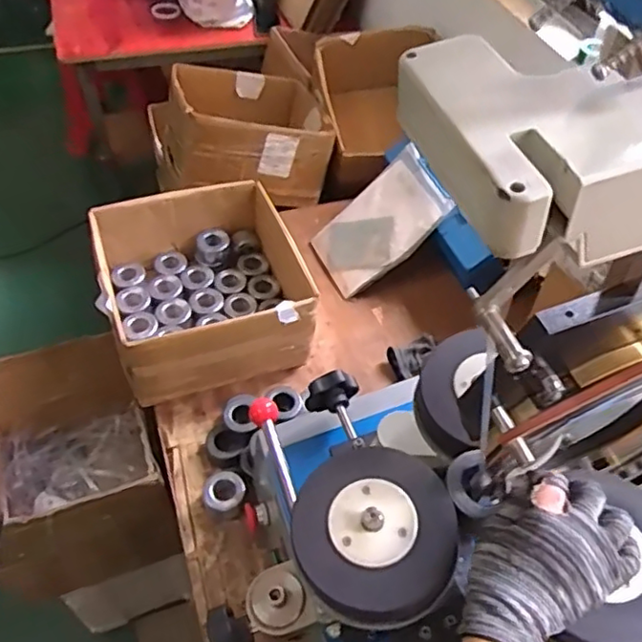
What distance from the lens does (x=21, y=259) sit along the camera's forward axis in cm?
266.1

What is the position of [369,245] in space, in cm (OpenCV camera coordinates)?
(9.4, -14.7, 119.2)

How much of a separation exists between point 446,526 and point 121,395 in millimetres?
842

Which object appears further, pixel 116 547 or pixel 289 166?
pixel 289 166

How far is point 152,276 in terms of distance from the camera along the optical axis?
1.15 m

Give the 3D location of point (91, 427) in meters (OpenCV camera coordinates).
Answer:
(-0.452, 0.209, 1.209)

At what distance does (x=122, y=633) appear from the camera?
1.33 meters

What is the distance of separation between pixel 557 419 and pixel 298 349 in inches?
25.04

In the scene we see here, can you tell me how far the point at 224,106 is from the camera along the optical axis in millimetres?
1492

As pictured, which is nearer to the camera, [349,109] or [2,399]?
[2,399]

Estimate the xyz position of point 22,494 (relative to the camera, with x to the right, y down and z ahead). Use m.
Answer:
(-0.542, 0.315, 1.116)

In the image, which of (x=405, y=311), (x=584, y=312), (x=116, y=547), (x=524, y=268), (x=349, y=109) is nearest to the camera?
(x=524, y=268)

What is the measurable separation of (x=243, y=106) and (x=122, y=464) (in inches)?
34.92

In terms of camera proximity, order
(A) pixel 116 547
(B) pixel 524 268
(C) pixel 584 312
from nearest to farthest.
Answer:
(B) pixel 524 268 < (C) pixel 584 312 < (A) pixel 116 547

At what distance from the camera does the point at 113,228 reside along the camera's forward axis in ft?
3.59

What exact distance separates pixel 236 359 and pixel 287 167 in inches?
19.22

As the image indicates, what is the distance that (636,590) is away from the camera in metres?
0.45

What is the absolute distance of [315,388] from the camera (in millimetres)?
752

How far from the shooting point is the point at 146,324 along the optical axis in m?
1.08

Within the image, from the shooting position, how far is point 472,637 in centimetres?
41.0

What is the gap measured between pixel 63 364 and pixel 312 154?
2.158 feet

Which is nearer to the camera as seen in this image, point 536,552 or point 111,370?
point 536,552

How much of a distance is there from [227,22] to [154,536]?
1.45 metres
